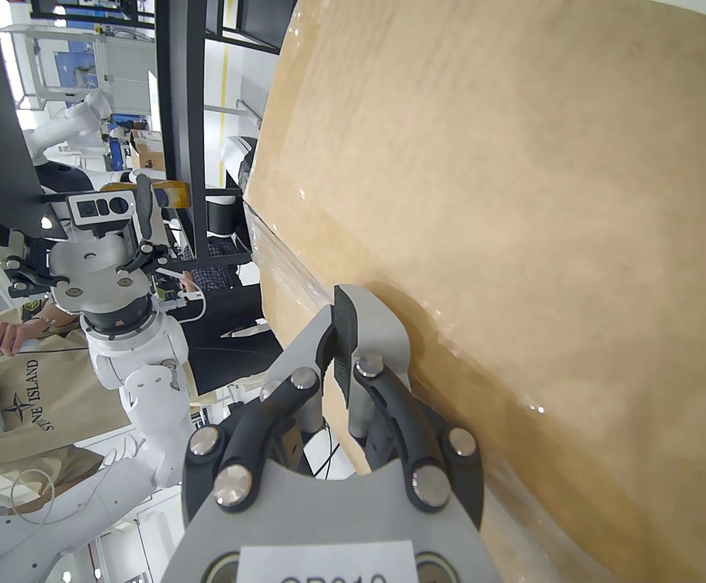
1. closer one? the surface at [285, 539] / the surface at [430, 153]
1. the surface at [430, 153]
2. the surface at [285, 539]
2
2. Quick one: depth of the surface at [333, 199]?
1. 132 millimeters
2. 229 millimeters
1
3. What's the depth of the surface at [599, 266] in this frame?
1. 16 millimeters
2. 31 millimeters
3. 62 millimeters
3
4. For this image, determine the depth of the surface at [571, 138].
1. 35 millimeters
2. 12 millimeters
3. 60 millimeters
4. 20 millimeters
3
